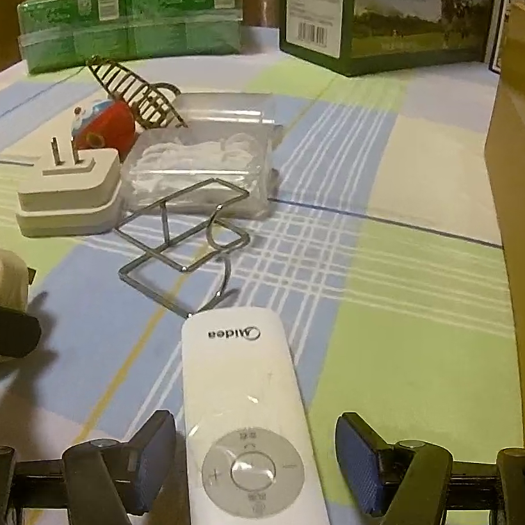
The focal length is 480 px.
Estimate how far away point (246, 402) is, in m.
0.159
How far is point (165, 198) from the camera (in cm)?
26.2
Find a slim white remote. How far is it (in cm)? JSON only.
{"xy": [253, 479], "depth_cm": 13.9}
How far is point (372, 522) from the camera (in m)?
0.141
